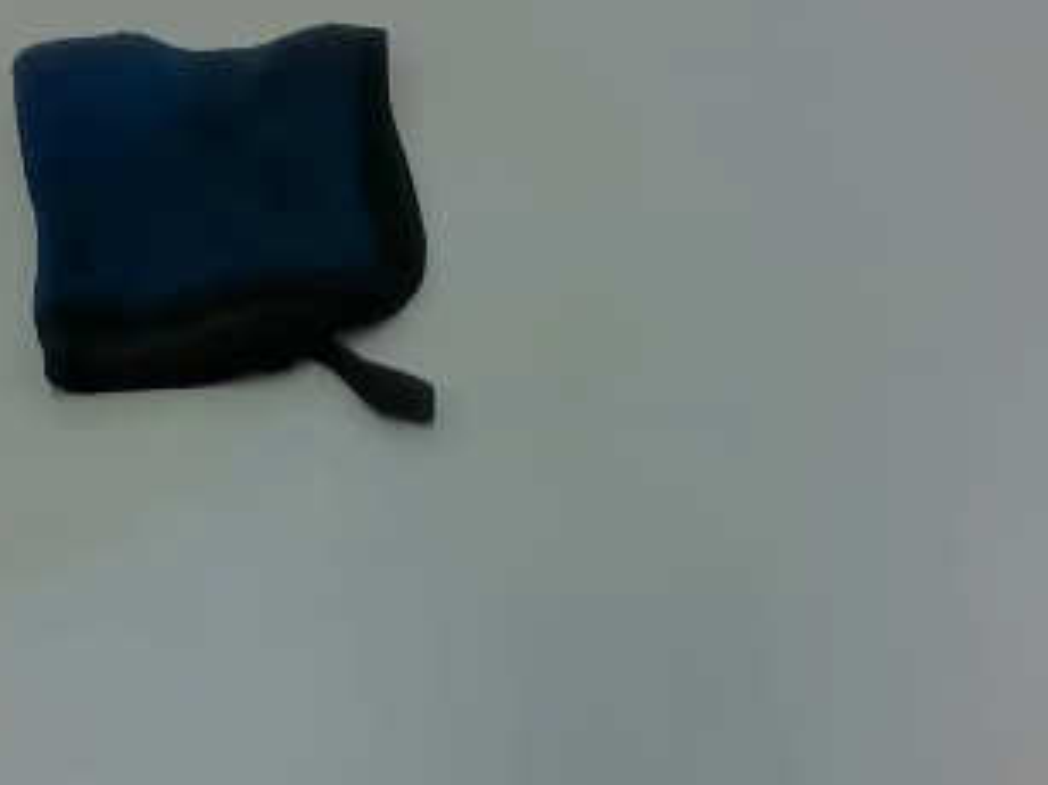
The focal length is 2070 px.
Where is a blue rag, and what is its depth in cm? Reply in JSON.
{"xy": [216, 213], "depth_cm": 57.3}
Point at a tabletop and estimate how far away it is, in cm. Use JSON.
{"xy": [657, 704], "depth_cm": 49.8}
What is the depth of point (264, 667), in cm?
51.0
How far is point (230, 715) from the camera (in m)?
0.504
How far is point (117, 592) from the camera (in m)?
0.525
